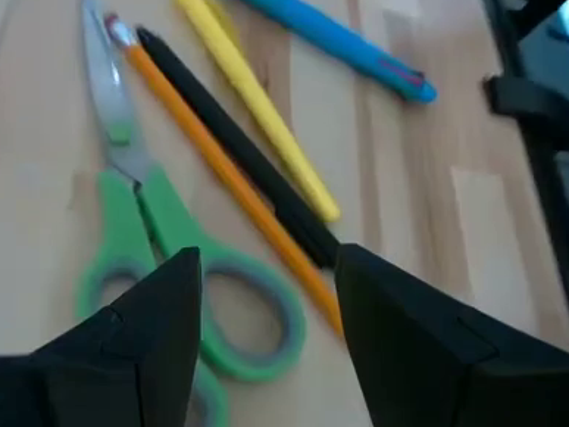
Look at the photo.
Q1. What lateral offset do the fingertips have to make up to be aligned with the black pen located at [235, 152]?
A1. 0.9 centimetres to the left

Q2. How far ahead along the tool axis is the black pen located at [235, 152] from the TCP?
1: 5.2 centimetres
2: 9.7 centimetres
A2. 2

